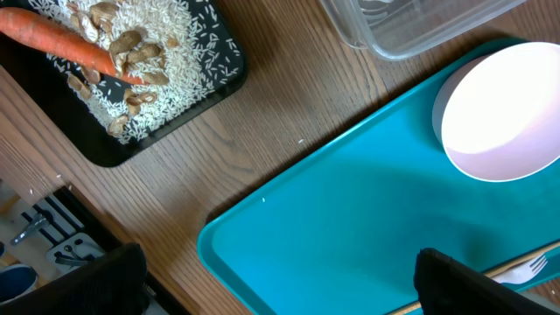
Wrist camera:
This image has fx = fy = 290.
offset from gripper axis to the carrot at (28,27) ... left 22cm, then up 7cm
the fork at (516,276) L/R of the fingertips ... right
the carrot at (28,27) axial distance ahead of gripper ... 20cm
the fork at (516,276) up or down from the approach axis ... down
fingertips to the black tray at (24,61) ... left 25cm, then up 4cm, then forward 21cm
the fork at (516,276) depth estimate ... 35cm
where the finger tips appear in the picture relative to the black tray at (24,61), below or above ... below
